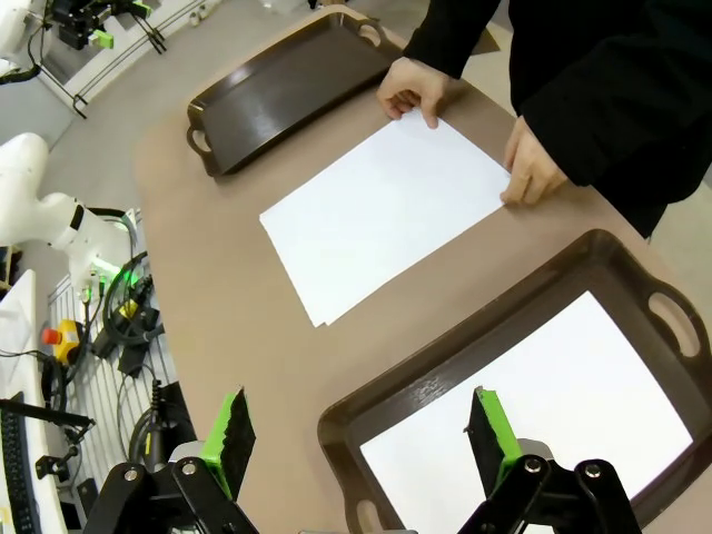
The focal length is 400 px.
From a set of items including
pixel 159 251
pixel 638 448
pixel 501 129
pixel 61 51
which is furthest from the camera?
pixel 61 51

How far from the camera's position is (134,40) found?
3.226 meters

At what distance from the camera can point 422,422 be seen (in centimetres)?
39.2

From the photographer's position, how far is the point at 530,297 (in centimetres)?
40.2

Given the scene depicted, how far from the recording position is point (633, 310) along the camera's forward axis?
363 millimetres

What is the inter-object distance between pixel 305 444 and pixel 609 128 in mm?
472

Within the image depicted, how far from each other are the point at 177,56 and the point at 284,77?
319.1 centimetres

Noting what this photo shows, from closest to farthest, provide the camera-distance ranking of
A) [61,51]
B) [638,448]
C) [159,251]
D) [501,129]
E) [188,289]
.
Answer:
1. [638,448]
2. [501,129]
3. [188,289]
4. [159,251]
5. [61,51]

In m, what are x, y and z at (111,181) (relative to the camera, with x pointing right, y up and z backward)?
(-1.770, 0.706, -2.457)

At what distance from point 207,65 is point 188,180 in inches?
104.89

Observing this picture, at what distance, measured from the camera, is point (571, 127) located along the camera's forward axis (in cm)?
35.3

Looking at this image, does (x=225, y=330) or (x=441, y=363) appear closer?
(x=441, y=363)

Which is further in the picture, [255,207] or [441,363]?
[255,207]

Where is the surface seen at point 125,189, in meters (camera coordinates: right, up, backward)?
(-1.558, 0.605, -2.335)

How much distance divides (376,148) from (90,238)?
25.38 inches

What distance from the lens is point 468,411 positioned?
0.383 meters

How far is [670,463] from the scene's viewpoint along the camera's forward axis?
11.30 inches

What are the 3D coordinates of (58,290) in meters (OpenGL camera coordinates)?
(-0.851, -0.031, -0.919)

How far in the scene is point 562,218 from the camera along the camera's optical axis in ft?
1.430

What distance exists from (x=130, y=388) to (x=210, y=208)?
0.412m

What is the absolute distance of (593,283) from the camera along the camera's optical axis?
0.390 meters

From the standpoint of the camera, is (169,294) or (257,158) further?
(257,158)

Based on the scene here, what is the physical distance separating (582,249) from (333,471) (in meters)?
0.354
